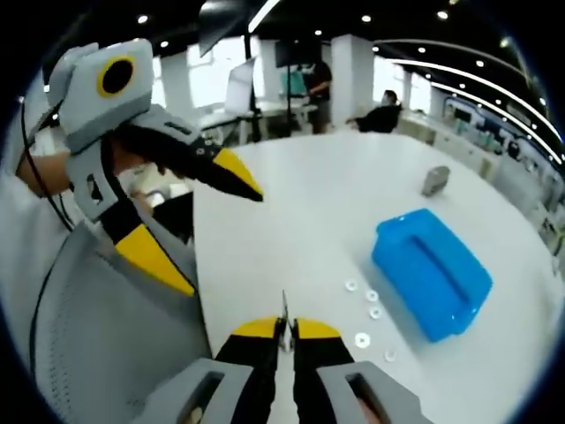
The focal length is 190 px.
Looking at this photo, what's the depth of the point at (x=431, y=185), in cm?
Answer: Roughly 33.7 cm from the viewpoint.
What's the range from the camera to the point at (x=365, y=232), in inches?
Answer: About 11.2 in from the camera.
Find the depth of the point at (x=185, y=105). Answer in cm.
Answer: 284.5 cm.
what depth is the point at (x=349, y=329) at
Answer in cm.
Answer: The depth is 17.2 cm.
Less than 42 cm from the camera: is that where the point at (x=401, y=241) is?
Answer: yes
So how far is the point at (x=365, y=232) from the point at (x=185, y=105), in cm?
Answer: Somewhere around 411.6 cm.
